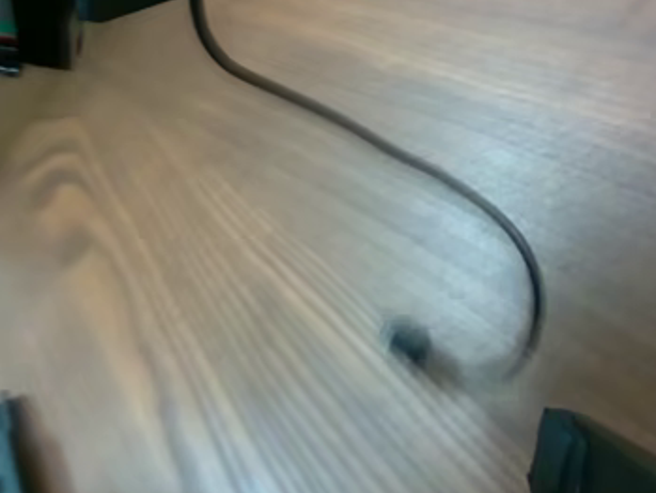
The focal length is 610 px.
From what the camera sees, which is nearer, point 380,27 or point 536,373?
point 536,373

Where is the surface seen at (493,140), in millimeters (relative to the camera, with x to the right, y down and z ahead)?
(81, -53, 311)

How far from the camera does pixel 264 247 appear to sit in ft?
1.226

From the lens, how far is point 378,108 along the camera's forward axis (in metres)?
0.368

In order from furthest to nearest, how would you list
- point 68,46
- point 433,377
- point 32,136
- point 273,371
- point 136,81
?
point 32,136 > point 136,81 > point 273,371 > point 433,377 > point 68,46

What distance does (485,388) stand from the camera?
0.851 feet

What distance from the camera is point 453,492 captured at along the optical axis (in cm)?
24.9

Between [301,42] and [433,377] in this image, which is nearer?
[433,377]

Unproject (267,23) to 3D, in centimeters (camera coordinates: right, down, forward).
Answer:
(-5.0, -18.3, 48.9)

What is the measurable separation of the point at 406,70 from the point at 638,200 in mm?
160

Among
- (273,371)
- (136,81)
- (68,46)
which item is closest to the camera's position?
(68,46)

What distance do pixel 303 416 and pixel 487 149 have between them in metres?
0.160

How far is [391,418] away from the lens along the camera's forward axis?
0.908 ft

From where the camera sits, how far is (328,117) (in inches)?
15.42

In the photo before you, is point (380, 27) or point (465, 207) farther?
point (380, 27)

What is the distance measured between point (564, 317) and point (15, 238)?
1.771 feet

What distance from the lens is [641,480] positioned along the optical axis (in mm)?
79

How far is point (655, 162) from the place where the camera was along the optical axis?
0.857ft

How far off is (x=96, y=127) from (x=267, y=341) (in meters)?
0.376

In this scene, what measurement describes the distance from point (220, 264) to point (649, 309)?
0.785 feet

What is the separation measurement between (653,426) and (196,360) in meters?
0.236

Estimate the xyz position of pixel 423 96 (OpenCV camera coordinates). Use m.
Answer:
(0.053, -0.085, 0.351)

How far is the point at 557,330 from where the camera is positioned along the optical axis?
25.3cm
